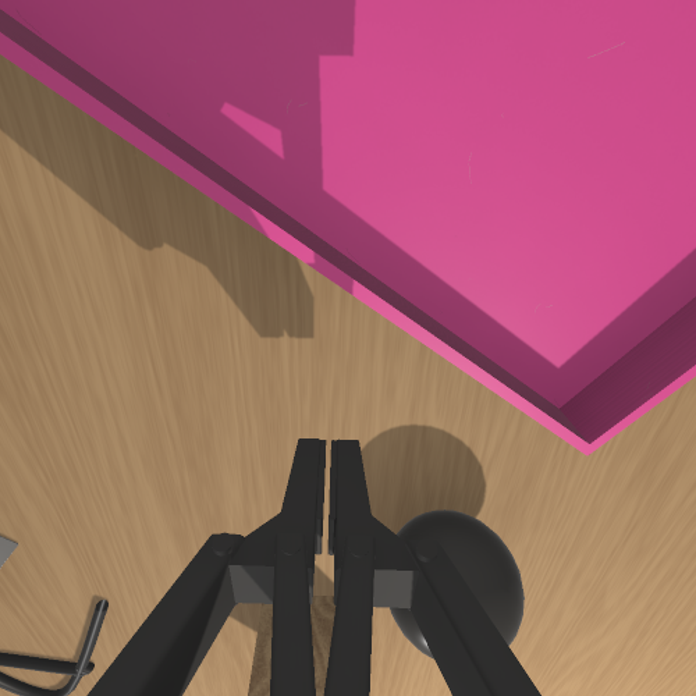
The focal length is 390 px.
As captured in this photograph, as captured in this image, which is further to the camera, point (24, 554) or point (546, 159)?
point (24, 554)

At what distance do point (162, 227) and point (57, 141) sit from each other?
35mm

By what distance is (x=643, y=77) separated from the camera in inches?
4.17

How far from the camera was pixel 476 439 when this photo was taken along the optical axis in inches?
6.57

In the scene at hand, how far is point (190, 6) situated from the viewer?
0.310 feet

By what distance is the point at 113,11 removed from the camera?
0.309 feet

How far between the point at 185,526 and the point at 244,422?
74 mm

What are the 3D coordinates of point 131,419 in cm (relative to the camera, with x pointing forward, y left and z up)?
(15.6, 8.9, -3.0)

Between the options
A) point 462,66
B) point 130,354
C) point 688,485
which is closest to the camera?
point 462,66

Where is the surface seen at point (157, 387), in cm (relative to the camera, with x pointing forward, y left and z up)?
(14.9, 7.5, -1.6)

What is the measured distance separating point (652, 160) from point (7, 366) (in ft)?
0.747

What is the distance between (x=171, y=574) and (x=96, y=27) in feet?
0.764

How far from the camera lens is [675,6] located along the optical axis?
3.91 inches

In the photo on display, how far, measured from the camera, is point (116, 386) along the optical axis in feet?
0.486

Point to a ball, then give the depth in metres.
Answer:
(475, 565), 0.145 metres

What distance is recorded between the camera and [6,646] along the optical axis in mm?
235

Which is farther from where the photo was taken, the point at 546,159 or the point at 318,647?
the point at 318,647

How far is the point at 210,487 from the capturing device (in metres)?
0.176
